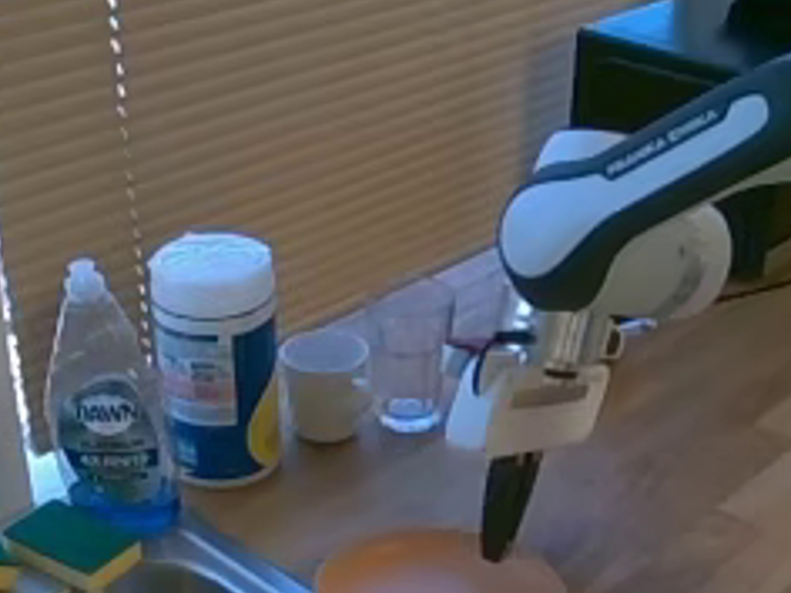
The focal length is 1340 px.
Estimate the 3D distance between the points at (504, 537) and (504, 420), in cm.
12.5
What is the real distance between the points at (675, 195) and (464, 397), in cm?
23.9
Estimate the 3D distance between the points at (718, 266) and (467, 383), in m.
0.20
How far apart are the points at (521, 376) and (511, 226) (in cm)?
13.9
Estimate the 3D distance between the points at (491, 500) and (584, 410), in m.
0.12
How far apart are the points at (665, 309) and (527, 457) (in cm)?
18.3
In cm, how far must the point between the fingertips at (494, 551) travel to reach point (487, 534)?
1.9
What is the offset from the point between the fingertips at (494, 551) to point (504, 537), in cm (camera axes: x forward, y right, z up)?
-1.8, 0.6, 1.3
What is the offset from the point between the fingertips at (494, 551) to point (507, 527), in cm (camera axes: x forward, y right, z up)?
-1.9, 0.9, 2.1
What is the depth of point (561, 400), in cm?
108.7
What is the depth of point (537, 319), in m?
1.03
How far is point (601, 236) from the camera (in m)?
0.88
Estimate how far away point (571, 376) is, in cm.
105.7
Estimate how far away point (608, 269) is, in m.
0.90
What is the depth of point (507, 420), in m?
1.02
